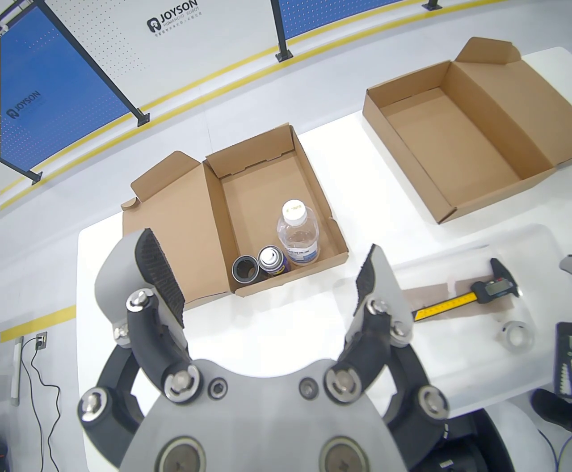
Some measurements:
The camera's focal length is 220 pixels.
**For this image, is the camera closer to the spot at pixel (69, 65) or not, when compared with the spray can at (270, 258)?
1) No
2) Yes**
1)

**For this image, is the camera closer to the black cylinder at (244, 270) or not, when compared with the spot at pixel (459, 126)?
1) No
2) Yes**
2)

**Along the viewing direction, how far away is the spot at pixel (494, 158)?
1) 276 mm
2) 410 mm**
2)

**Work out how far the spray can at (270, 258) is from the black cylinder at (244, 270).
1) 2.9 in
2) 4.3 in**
1)

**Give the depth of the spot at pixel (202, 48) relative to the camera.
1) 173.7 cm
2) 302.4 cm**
1)

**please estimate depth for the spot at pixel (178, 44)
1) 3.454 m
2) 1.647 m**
2)

